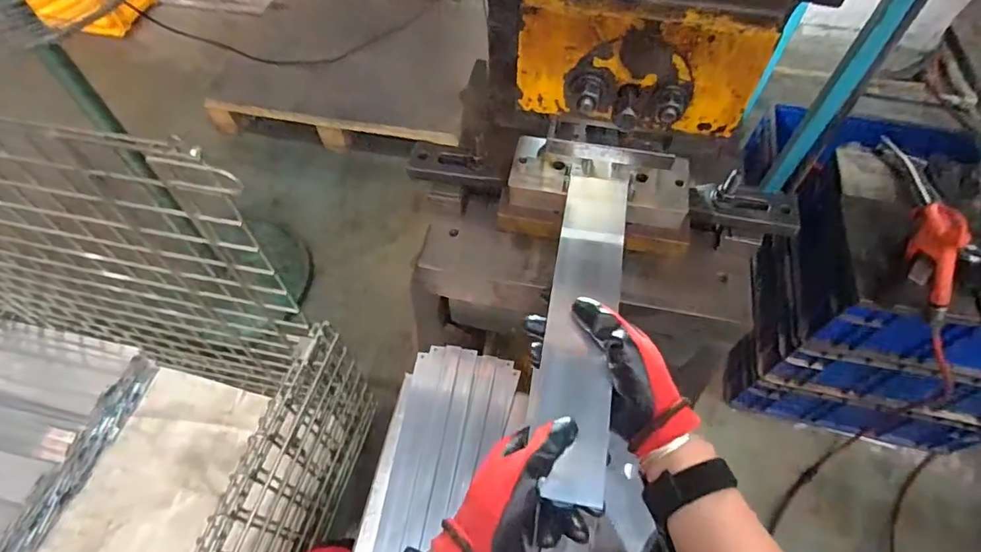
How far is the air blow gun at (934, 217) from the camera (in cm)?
66.8
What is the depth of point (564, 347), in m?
0.47
